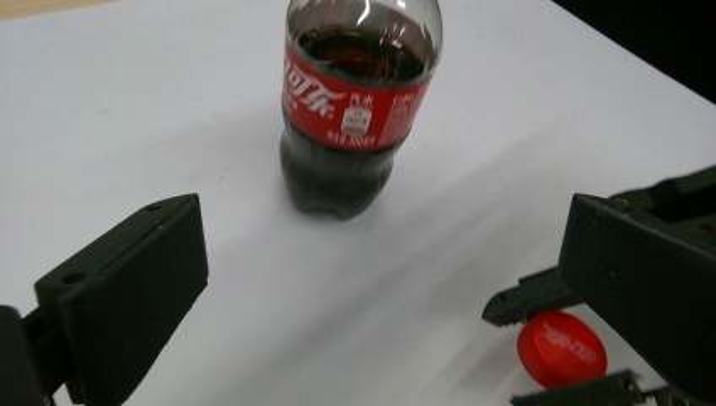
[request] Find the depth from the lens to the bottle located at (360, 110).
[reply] 5.4 inches
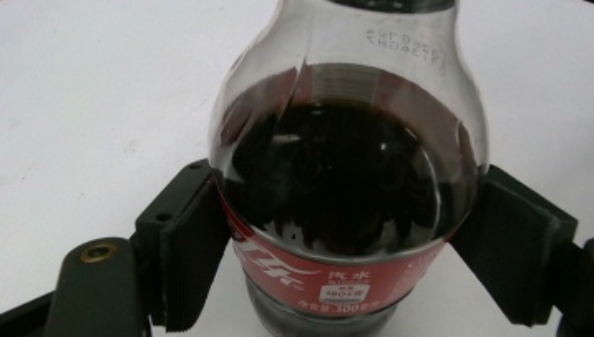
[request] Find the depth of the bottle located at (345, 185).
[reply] 2.7 inches
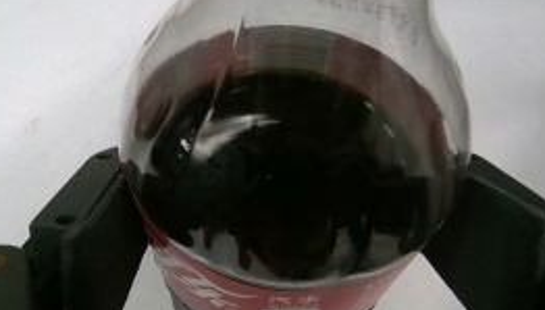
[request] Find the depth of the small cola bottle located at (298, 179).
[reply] 2.7 inches
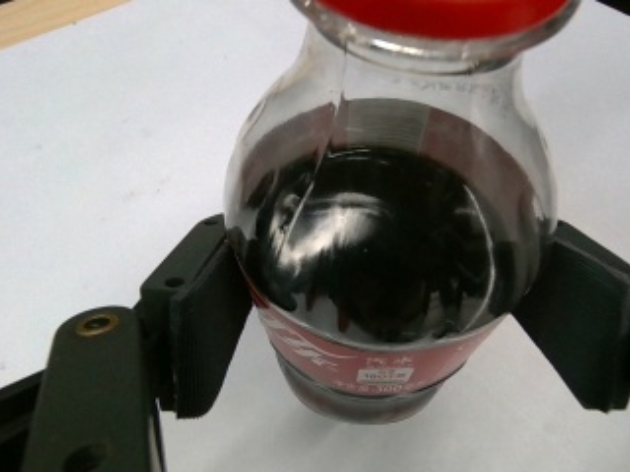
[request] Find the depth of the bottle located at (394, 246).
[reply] 2.5 inches
